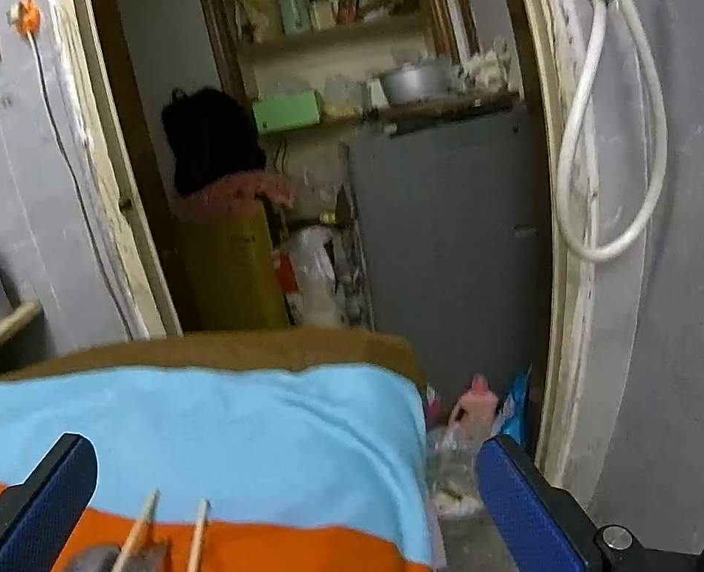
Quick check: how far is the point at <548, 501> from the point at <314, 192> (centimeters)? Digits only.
187.6

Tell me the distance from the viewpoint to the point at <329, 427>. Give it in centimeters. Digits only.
30.4

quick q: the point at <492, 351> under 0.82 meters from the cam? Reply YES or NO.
NO

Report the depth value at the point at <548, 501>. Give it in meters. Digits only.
0.080

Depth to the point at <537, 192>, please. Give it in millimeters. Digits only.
721

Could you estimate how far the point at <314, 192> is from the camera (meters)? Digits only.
1.893

